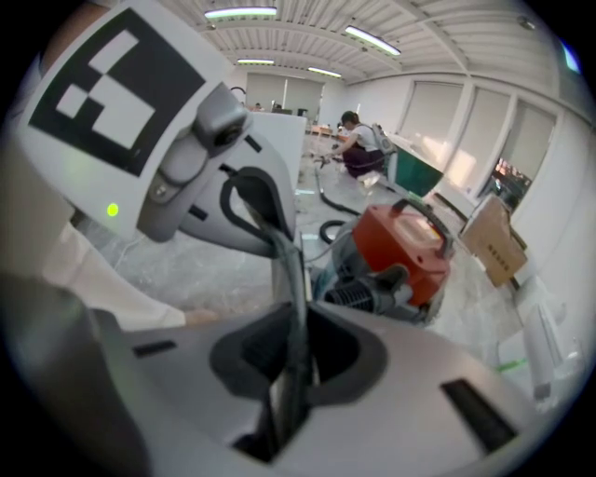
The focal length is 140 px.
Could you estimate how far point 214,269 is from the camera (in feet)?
1.833

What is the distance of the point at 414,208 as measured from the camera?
229 millimetres

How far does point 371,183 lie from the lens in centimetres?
167.7

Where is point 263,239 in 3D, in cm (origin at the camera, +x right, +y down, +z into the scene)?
(-3.6, 0.5, 12.6)

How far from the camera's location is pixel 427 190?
163.9 cm

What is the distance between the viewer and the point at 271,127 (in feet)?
2.570

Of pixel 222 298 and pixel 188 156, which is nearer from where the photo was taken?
pixel 188 156

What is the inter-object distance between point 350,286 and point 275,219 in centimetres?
13.2

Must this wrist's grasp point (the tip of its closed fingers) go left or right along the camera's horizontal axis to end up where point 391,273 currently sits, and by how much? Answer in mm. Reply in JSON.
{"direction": "right", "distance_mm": 122}

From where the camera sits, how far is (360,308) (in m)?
0.158

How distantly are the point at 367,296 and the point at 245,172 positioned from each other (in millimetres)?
193

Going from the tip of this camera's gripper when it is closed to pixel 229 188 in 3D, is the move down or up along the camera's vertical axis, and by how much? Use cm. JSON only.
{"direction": "up", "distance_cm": 8.7}

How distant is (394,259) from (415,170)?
2278mm

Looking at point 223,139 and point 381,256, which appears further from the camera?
point 381,256

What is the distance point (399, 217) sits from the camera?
0.243m

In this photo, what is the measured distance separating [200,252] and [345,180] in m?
1.614

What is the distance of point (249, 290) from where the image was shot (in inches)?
20.88

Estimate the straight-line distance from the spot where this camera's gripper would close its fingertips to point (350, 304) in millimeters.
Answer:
90

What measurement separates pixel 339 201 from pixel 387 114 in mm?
4394

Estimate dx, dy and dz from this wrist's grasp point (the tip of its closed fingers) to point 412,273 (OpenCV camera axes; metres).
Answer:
(0.161, 0.002, 0.056)

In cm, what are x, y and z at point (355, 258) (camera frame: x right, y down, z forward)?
(9.8, 4.5, 24.6)

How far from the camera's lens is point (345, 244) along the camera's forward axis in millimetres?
276

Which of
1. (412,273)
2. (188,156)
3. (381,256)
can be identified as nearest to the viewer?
(188,156)

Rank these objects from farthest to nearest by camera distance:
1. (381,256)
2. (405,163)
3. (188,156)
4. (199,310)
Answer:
(405,163) → (199,310) → (381,256) → (188,156)

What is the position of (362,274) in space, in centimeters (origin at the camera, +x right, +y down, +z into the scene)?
(10.5, 6.9, 22.6)

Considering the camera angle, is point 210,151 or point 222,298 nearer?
point 210,151

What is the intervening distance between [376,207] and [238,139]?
0.821ft
